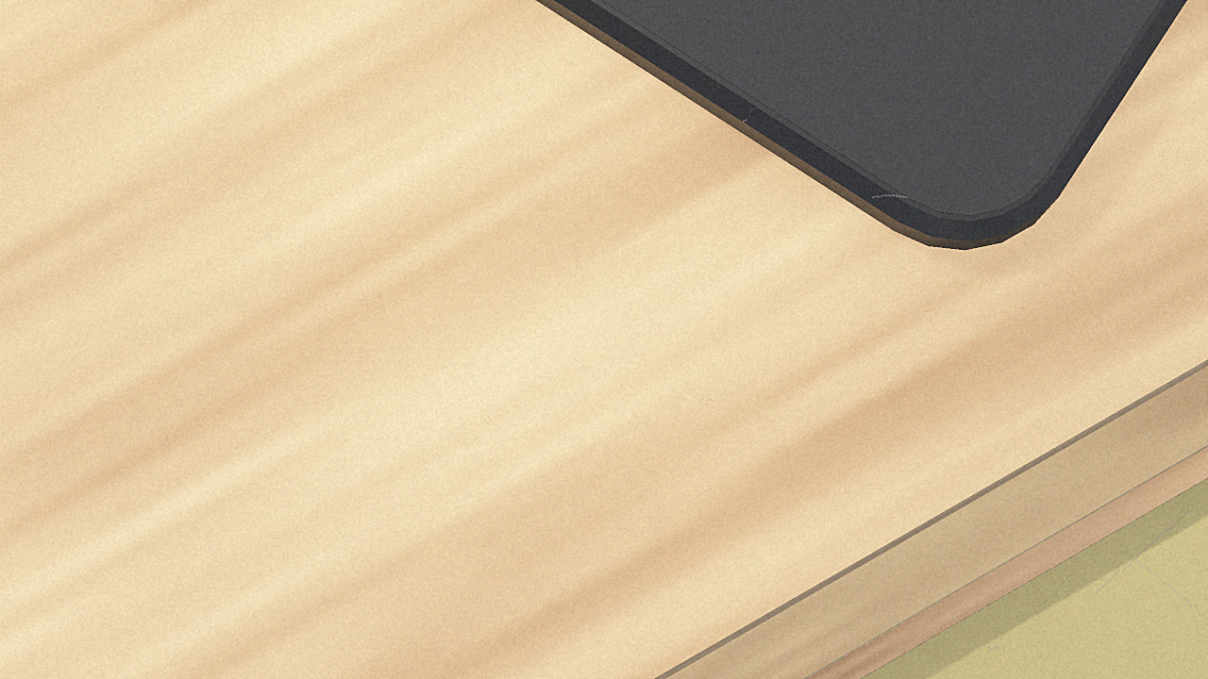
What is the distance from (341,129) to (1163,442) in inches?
12.00

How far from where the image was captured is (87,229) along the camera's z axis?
1.171 feet

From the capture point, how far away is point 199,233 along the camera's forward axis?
357 mm

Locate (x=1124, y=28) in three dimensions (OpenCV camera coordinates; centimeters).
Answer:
(4.6, -2.7, 35.1)

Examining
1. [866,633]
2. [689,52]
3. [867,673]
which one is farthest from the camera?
[867,673]

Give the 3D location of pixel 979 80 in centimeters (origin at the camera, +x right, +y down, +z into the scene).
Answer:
(3.3, -2.3, 35.0)

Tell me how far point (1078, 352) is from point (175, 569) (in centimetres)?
8.2

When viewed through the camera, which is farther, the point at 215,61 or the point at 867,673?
the point at 867,673

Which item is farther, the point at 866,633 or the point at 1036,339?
the point at 866,633

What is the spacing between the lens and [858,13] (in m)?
0.351

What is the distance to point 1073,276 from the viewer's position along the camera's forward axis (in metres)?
0.356

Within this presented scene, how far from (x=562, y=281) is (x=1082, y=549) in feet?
1.898

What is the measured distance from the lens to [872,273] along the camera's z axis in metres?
0.356

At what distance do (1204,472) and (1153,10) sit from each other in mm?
582

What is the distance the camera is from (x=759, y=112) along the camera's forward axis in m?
0.350

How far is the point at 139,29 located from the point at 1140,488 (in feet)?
1.937

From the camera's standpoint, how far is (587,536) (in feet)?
1.159

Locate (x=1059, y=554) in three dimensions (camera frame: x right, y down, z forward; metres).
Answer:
(0.105, 0.050, 0.921)

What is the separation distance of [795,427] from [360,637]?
1.67 inches

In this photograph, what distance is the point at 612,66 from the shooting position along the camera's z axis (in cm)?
35.9

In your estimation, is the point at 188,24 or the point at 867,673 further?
the point at 867,673

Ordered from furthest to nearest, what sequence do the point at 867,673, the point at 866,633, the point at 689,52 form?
the point at 867,673 → the point at 866,633 → the point at 689,52

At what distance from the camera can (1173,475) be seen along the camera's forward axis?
92.3cm
